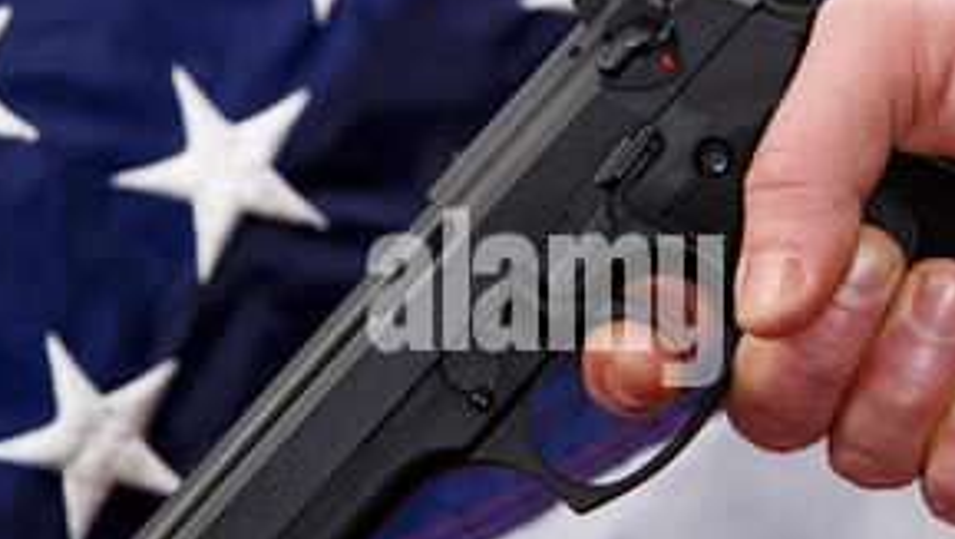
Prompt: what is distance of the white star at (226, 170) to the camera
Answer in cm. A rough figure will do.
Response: It's about 43 cm away.

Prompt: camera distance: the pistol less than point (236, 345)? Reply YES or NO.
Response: YES

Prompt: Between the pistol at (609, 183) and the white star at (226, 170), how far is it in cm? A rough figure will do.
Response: They're about 12 cm apart.

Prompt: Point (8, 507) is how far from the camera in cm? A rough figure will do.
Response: Around 42 cm.

